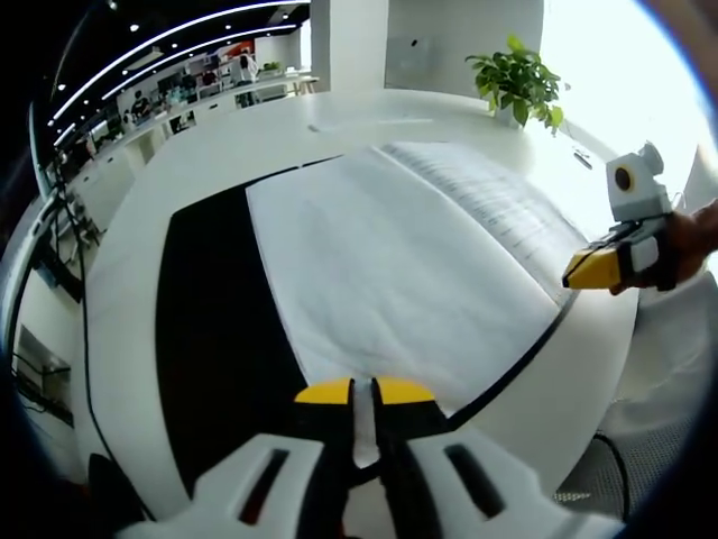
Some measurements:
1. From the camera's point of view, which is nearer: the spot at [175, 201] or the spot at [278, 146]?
Of the spot at [175, 201] and the spot at [278, 146], the one in front from the camera's view is the spot at [175, 201].
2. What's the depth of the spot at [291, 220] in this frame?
The depth at the spot at [291, 220] is 0.208 meters.
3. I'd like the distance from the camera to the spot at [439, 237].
The camera is separated from the spot at [439, 237] by 0.190 meters.
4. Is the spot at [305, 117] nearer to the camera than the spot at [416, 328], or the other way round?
Of the spot at [416, 328] and the spot at [305, 117], nearest the camera position is the spot at [416, 328].
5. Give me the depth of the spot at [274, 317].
The image puts the spot at [274, 317] at a depth of 0.147 meters.
